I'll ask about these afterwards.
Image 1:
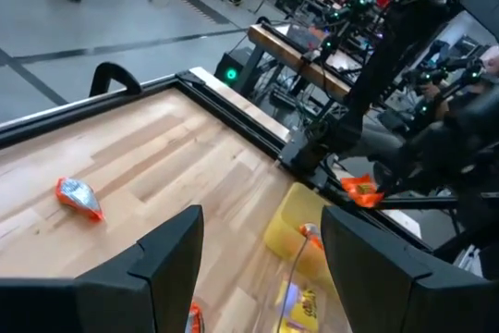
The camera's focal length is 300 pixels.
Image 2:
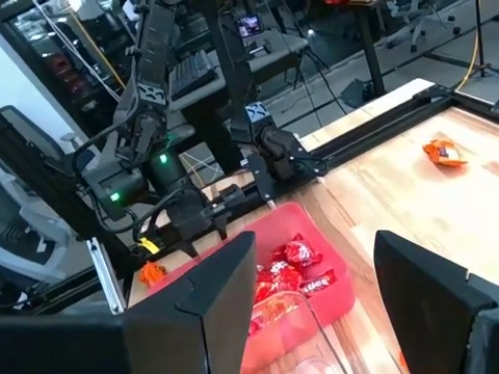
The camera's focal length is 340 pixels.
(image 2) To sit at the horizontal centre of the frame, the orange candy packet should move left.
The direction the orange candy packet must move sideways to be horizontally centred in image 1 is right.
